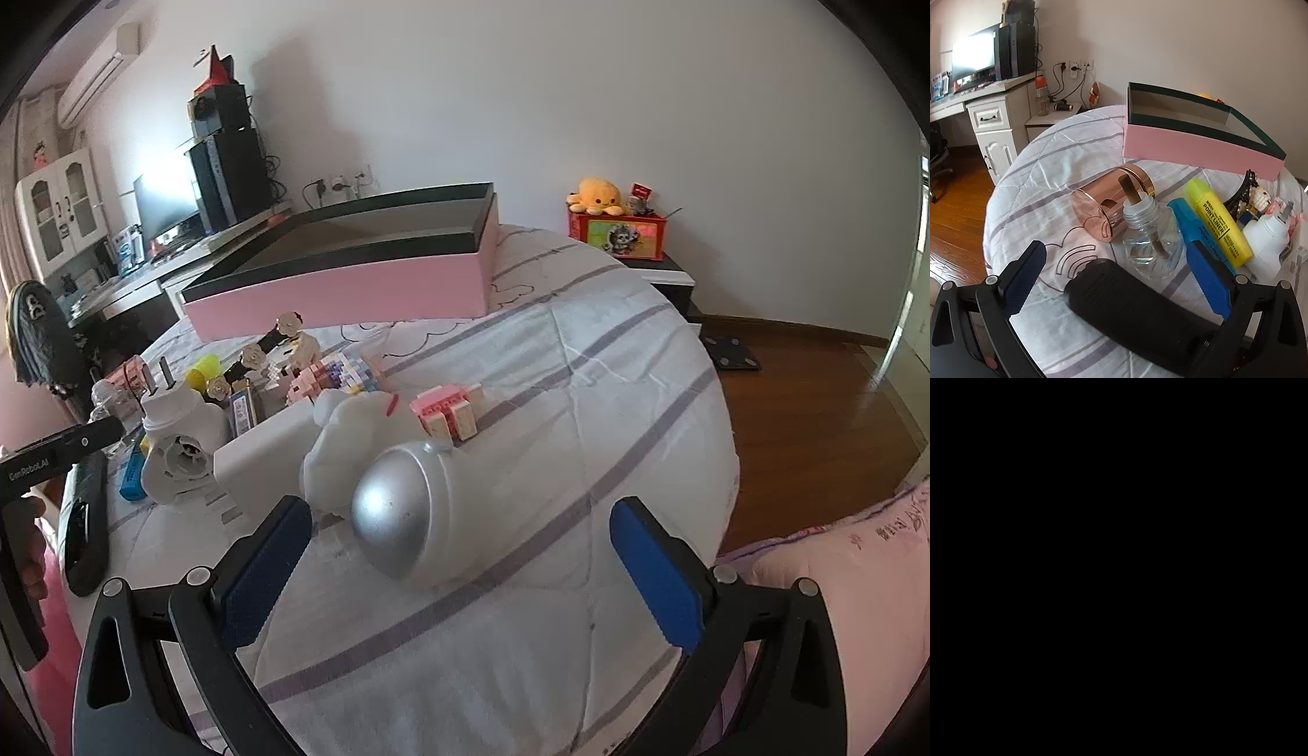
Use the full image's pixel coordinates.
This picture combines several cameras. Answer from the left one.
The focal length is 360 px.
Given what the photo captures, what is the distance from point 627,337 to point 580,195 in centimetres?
107.3

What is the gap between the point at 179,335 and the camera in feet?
1.023

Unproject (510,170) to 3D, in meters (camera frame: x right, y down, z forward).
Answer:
(0.187, -0.820, 1.091)

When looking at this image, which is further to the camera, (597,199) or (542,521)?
(597,199)

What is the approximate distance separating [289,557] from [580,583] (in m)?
0.089

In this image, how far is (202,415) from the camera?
0.476ft

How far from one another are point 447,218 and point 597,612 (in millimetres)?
424

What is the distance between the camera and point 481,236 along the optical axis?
0.224 m

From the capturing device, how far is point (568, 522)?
11.6 cm

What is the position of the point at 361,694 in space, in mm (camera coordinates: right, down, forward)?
(-29, 87, 77)

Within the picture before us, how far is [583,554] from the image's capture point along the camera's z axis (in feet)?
0.347

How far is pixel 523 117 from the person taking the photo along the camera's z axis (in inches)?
37.28

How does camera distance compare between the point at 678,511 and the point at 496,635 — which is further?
the point at 678,511

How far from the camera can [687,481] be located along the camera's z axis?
4.68 inches

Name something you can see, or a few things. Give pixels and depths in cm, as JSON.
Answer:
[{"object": "flower hair clip", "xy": [256, 355], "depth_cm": 19.4}, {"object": "white block", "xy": [262, 459], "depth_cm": 11.7}, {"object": "striped sheet", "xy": [582, 407], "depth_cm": 15.7}, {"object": "plush toy", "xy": [597, 198], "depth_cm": 95.6}]

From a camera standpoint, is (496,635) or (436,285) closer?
(496,635)

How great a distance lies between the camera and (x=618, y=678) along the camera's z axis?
0.073m

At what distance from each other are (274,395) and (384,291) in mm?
100
